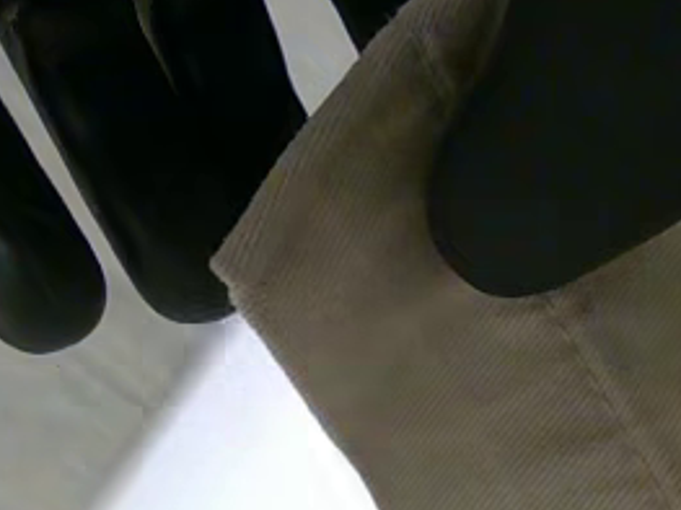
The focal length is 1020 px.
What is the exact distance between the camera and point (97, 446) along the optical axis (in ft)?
2.315

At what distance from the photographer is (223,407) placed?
0.651 m

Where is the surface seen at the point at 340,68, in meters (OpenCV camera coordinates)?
(-0.001, -0.150, 0.838)

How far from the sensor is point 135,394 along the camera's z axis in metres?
0.724

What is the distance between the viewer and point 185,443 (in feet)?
2.165

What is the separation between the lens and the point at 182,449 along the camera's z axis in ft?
2.154

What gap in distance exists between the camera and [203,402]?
69.1 centimetres

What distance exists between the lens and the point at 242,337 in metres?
0.725

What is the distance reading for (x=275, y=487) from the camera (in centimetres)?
51.8

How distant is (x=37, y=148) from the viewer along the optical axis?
0.711 m
